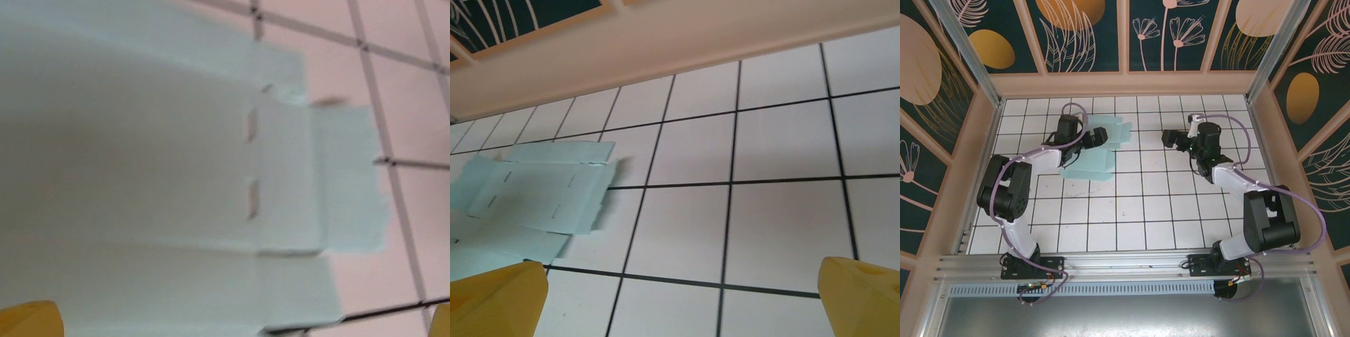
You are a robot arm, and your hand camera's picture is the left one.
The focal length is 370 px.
hand lateral shift for the paper box at (130, 173) = Left: 54 mm.
